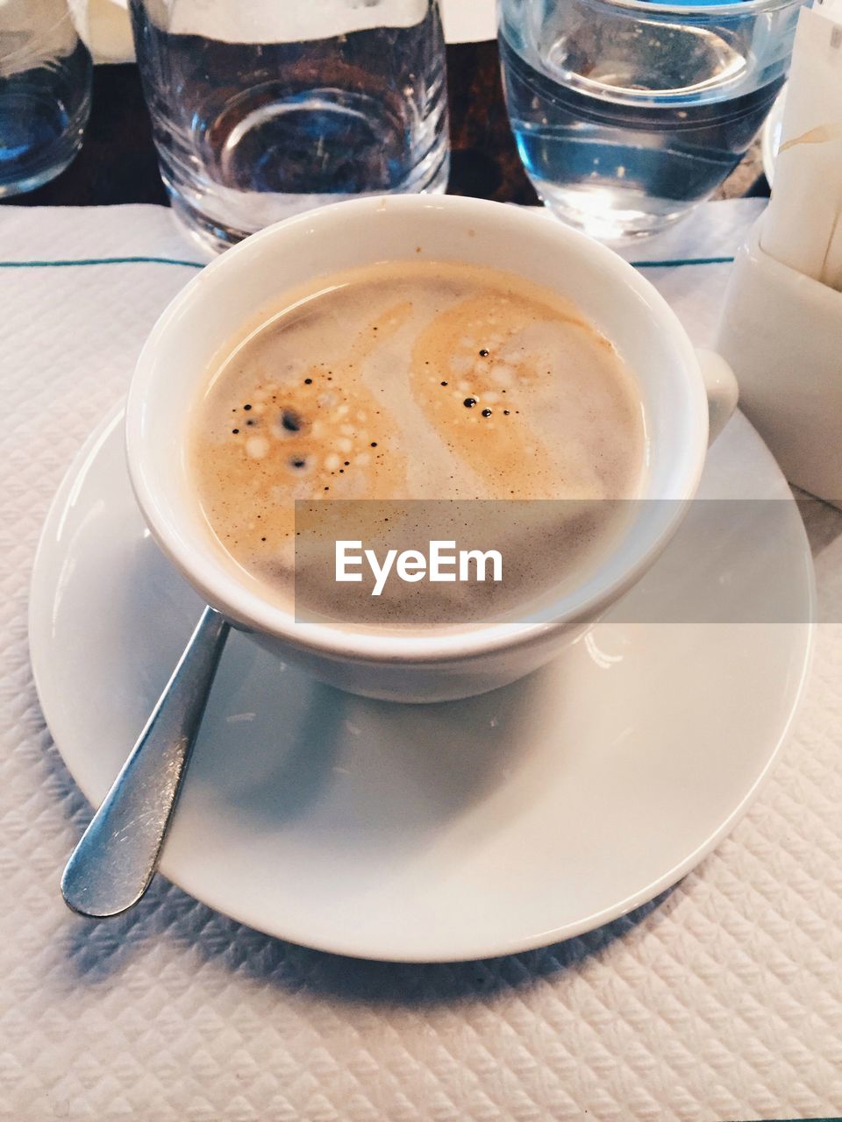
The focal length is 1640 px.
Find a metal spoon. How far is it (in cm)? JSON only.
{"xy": [145, 788], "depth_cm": 27.4}
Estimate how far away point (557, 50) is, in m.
0.365
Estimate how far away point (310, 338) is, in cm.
31.5
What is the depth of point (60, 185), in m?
0.395
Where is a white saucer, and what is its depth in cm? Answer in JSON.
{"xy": [429, 774], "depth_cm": 28.3}
